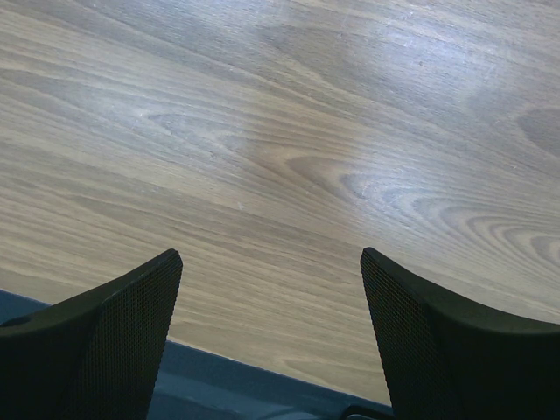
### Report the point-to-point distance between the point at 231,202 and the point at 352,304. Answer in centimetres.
12.2

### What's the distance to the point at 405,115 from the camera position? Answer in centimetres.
20.5

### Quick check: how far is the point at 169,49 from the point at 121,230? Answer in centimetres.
13.1

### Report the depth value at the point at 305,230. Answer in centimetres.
24.2

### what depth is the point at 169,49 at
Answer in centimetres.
19.8

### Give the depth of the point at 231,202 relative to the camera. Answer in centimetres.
23.7

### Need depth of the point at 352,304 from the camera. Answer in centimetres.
26.6

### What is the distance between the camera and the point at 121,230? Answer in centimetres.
25.2

